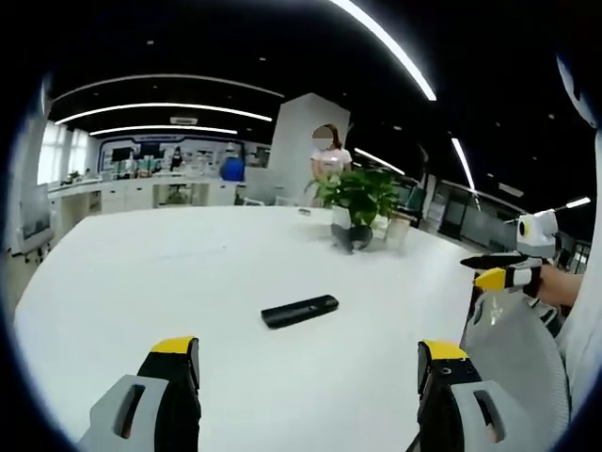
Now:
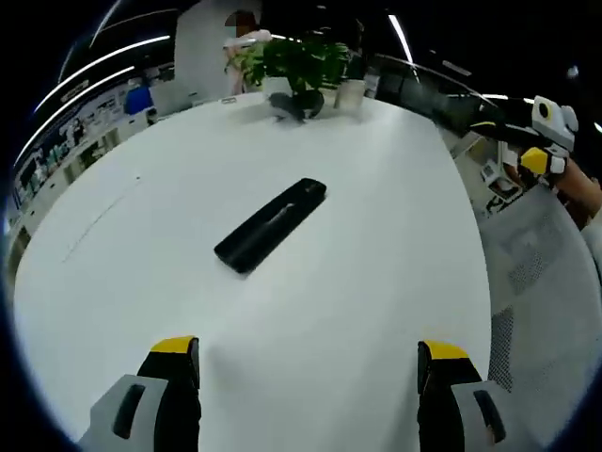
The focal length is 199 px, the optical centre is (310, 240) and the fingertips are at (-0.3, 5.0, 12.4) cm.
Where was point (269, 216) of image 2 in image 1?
[297, 307]
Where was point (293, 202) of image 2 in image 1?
[314, 306]
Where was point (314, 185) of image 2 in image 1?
[332, 300]
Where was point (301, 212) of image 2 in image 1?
[318, 312]
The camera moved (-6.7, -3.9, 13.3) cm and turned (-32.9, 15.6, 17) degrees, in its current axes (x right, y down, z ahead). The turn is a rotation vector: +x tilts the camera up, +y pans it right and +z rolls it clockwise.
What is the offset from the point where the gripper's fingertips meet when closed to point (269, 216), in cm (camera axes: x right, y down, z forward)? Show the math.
In image 1: (297, 307)
Lens distortion: too large to triangulate
Depth ≈ 21.1 cm
Right of the camera ≈ -4.5 cm
Down from the camera ≈ -2.6 cm
Offset = (right, down, depth) - fingertips = (-4.5, -2.6, 21.1) - (-0.3, 5.0, 12.4) = (-4.2, -7.6, 8.7) cm
If I closed now, would that point be between the fingertips? no
